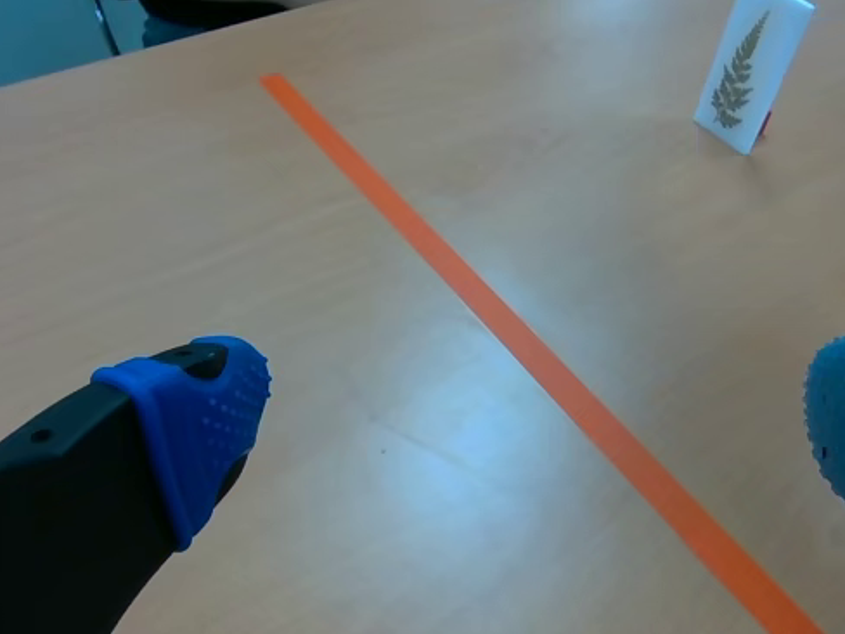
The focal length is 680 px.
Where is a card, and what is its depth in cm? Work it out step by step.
Location: (754, 59)
Opposite edges: (717, 49), (784, 77)
Size in the image = √((784 − 717)² + (77 − 49)²) = 73 px
Physical size ≈ 5.4 cm
Depth = focal length × physical size / size in the image = 680 × 5.4 / 73 = 50.3 cm
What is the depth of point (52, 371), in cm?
35.9
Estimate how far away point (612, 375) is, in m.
0.376
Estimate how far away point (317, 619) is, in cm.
28.7
